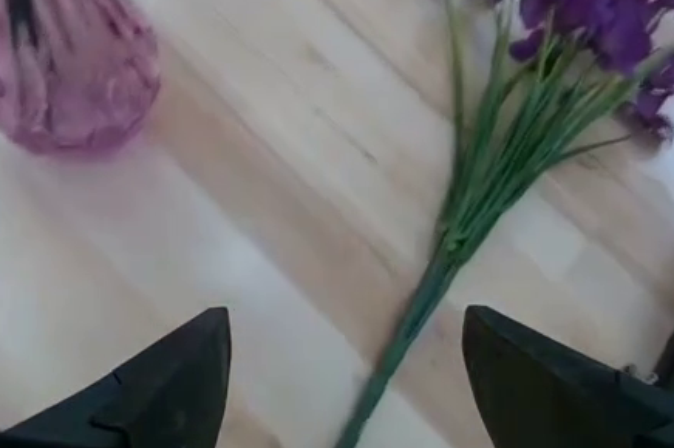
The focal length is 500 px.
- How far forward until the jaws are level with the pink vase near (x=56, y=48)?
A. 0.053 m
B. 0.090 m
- A
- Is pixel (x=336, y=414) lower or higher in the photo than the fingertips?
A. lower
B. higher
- A
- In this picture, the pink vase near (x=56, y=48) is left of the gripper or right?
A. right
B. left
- B
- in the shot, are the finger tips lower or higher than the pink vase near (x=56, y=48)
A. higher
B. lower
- B
